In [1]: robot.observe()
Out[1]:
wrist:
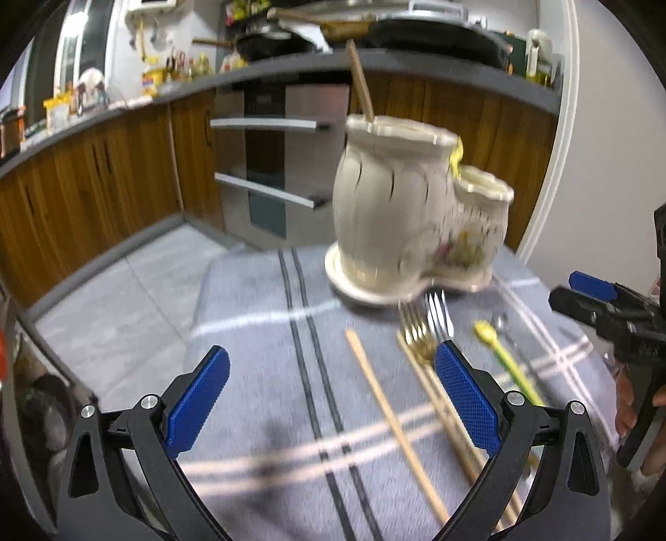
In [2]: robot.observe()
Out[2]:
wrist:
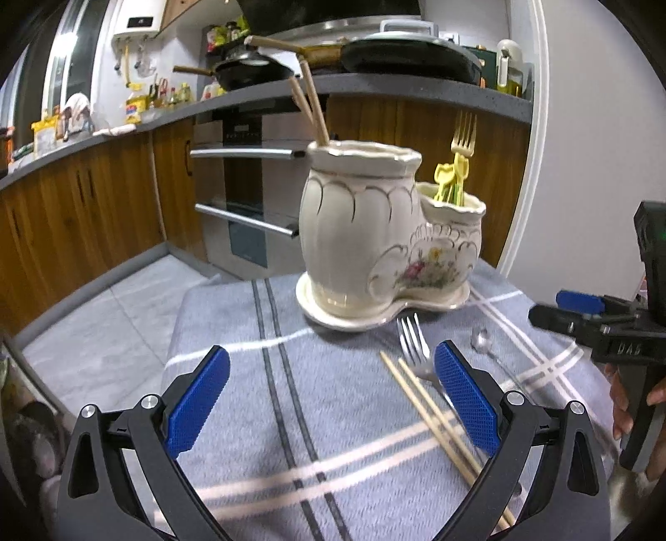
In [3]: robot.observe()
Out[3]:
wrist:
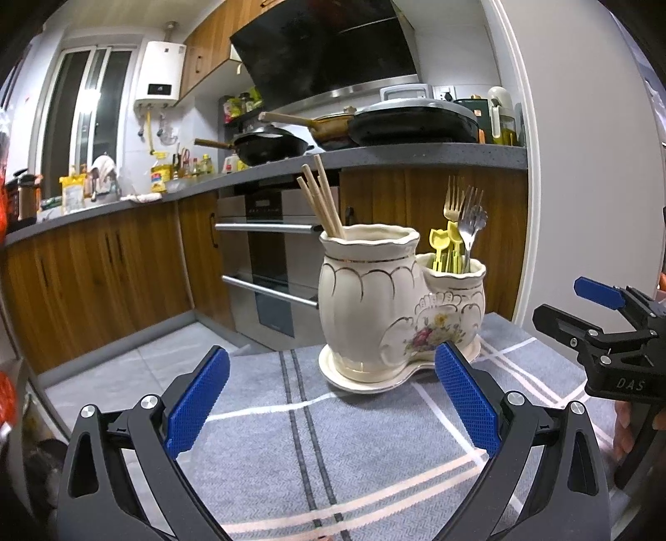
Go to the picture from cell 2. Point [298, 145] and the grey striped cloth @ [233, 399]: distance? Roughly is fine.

approx. 59cm

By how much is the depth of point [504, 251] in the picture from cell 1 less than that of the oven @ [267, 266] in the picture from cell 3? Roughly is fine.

51cm

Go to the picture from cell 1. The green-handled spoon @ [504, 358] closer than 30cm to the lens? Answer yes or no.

yes

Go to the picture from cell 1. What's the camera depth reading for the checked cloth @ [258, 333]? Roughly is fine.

approx. 20cm

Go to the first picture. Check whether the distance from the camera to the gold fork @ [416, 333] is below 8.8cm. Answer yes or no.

no

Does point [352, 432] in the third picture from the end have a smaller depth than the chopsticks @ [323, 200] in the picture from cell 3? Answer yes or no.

yes

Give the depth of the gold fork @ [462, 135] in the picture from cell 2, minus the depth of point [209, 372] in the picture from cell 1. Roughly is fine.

15cm

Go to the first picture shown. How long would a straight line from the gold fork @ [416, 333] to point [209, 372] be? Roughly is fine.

approx. 16cm

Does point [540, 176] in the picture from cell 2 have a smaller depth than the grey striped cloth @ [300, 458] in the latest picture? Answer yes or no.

no

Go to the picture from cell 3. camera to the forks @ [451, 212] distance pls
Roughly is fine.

approx. 29cm

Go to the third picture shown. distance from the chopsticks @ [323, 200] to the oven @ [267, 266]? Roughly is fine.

approx. 69cm

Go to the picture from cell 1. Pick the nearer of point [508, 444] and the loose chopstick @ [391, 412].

point [508, 444]

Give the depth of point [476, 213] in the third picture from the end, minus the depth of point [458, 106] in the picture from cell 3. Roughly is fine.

-25cm

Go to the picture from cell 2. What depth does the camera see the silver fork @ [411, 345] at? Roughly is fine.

approx. 22cm

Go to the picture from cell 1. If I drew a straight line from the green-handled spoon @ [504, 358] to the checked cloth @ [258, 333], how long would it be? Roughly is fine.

approx. 22cm

